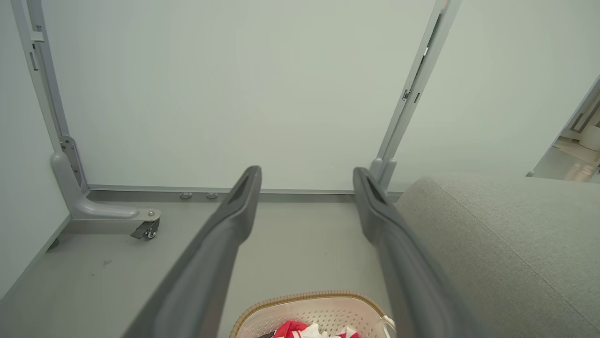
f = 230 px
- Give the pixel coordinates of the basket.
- [323, 311]
